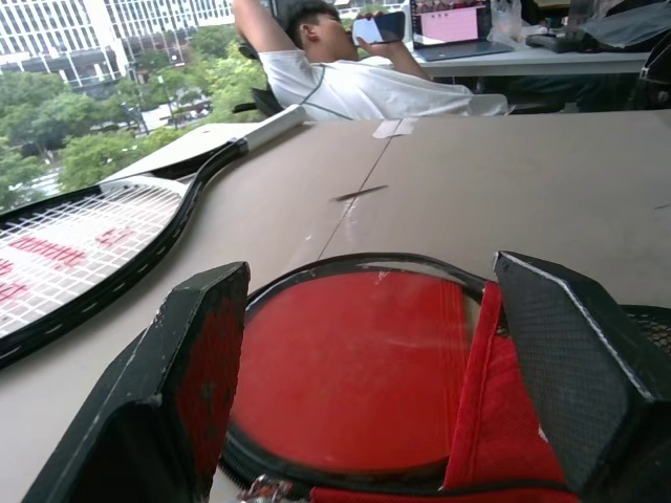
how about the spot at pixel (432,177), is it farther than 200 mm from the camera Yes
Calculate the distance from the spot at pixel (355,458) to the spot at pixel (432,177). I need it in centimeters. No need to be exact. 33 cm
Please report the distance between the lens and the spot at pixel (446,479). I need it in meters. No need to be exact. 0.17 m
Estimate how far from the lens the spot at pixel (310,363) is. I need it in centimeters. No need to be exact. 24 cm
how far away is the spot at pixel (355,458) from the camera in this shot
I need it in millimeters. 187 mm
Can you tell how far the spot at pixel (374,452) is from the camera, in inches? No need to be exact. 7 in
